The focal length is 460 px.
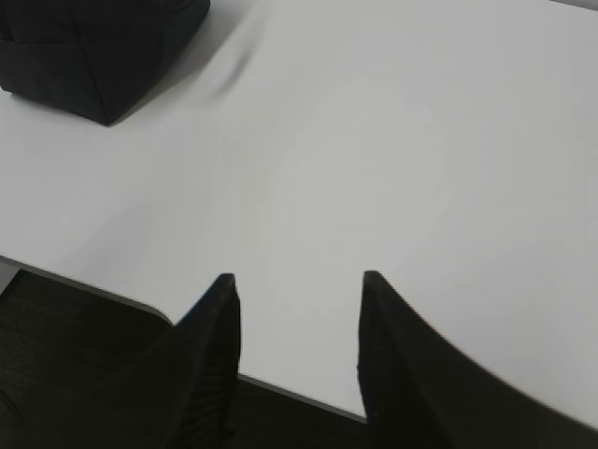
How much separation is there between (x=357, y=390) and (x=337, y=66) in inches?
13.57

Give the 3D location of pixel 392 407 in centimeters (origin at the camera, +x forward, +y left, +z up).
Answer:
(8.4, -1.7, -3.6)

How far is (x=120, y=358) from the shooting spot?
1131 mm

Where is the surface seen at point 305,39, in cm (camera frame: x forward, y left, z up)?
(54.0, -0.5, 19.7)

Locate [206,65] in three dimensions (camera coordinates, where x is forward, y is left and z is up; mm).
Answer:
(508, 104, 156)

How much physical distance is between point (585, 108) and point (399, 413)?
0.518m

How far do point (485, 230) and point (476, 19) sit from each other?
0.313m

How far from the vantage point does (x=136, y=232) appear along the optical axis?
1.270 ft

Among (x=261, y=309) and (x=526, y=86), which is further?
(x=526, y=86)

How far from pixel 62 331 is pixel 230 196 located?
3.233ft

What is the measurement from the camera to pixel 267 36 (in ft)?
1.776

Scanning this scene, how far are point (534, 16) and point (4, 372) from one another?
130.9 centimetres

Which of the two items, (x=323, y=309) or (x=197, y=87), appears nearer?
(x=323, y=309)

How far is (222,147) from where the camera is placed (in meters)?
0.443

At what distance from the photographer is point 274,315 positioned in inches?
13.76

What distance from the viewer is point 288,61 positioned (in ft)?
1.698

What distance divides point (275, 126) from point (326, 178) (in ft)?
0.265

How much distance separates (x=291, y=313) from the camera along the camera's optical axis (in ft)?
1.151

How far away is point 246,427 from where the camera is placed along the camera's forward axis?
1.037m

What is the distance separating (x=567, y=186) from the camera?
0.428m
